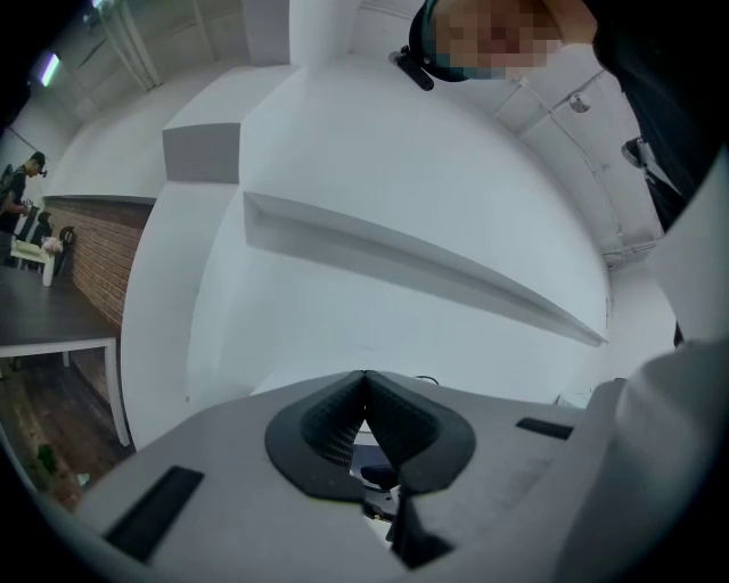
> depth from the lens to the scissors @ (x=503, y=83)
No scissors in view.
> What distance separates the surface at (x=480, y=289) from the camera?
80.3 cm.
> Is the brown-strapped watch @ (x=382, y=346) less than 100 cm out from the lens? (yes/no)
Brown-strapped watch not visible.
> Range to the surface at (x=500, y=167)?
72.3 cm.
